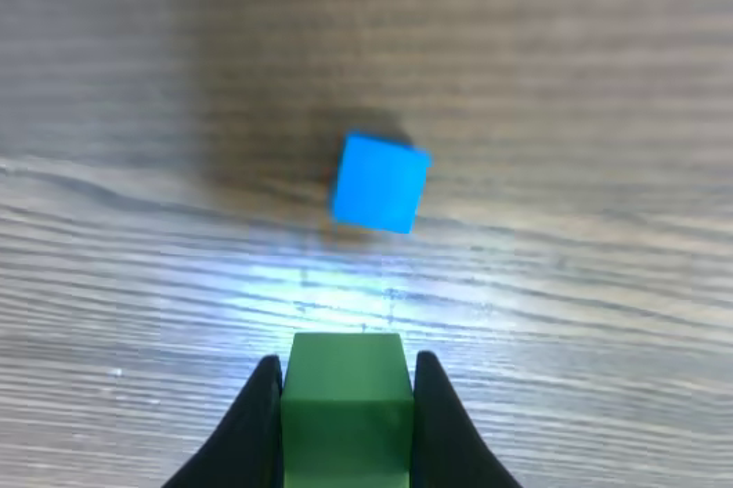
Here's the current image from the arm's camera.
Input: A robot ignoring depth compares the image sizes of the green cube located at x=347, y=391 and the blue cube located at x=381, y=183. Would it underestimate or overestimate the true size of the blue cube located at x=381, y=183 relative to the green cube located at x=347, y=391?
Output: Underestimate.
Input: If the blue cube located at x=381, y=183 were picked up and set down right beside the green cube located at x=347, y=391, would it have moved mostly away from the camera or toward the camera?
Output: Toward the camera.
Input: Suppose the image is rotated 180 degrees. Which of the green cube located at x=347, y=391 or the blue cube located at x=381, y=183 would end up nearer the bottom edge?
Output: The blue cube.
